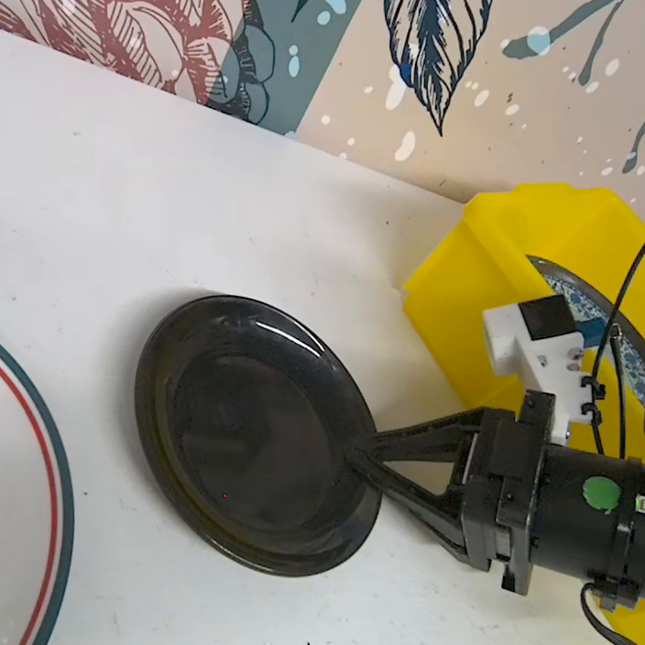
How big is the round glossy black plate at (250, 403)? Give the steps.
Physical size: about 15.0 cm
Edges: (172, 313), (345, 559)
Size in pixels = sqrt((345 - 172)^2 + (559 - 313)^2) = 301 px
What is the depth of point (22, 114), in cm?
39.5
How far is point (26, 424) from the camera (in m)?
0.262
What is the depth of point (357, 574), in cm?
32.4
